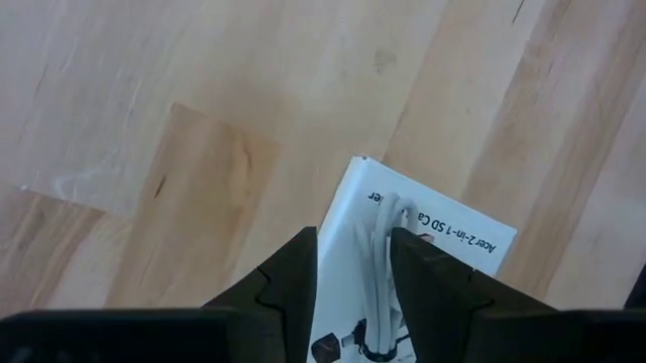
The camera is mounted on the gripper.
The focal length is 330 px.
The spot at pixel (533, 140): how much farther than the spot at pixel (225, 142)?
4.9 centimeters
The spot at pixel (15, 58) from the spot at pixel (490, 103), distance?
24.3 centimeters
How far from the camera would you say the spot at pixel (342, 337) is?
14.8 centimeters
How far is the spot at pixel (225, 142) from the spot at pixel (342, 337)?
10.9 centimeters
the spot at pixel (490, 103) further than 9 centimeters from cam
Yes
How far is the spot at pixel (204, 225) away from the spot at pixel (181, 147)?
4.1 centimeters
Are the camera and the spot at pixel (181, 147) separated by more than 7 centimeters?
Yes
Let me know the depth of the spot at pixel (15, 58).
13.6 centimeters
